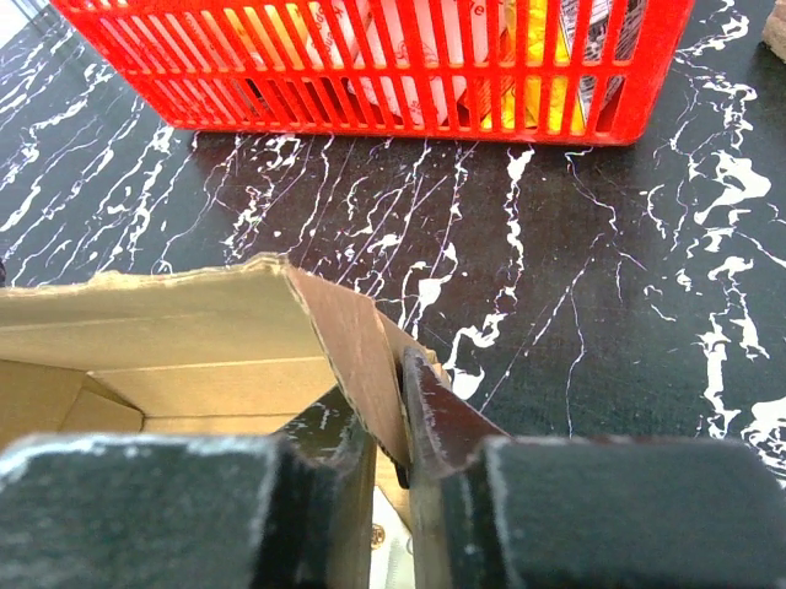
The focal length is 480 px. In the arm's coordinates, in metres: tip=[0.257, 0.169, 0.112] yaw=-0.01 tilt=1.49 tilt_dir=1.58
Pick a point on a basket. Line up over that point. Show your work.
Basket: pixel (405, 68)
Where the gripper would land: (449, 458)
Gap right in the picture ≈ 0.002 m
Gap up in the picture ≈ 0.207 m
Picture right, in the arm's axes = (cos(yaw), sin(yaw)) = (cos(-0.01), sin(-0.01)) = (1.000, -0.010)
Picture up, in the arm's axes = (-sin(yaw), cos(yaw)) = (0.010, 1.000)
Move = gap right * picture right + gap up * picture up = 0.002 * (1.000, -0.010) + 0.207 * (0.010, 1.000) = (0.004, 0.207) m
Target = tip + move = (0.257, 0.169) + (0.004, 0.207) = (0.261, 0.376) m
Distance to move = sqrt(0.004^2 + 0.207^2) = 0.207 m
Lined up before moving (within 0.02 m)? 0.207 >= 0.02, so no
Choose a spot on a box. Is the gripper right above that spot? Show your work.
Box: pixel (222, 374)
Where the gripper would land: (449, 458)
Gap right in the picture ≈ -0.082 m
Gap up in the picture ≈ 0.021 m
Picture right, in the arm's axes = (cos(yaw), sin(yaw)) = (cos(-0.01), sin(-0.01)) = (1.000, -0.010)
Picture up, in the arm's axes = (-sin(yaw), cos(yaw)) = (0.010, 1.000)
Move = gap right * picture right + gap up * picture up = -0.082 * (1.000, -0.010) + 0.021 * (0.010, 1.000) = (-0.082, 0.022) m
Target = tip + move = (0.257, 0.169) + (-0.082, 0.022) = (0.175, 0.191) m
Distance to move = sqrt((-0.082)^2 + 0.022^2) = 0.085 m
Lined up (within 0.02 m)? 0.085 >= 0.02, so no
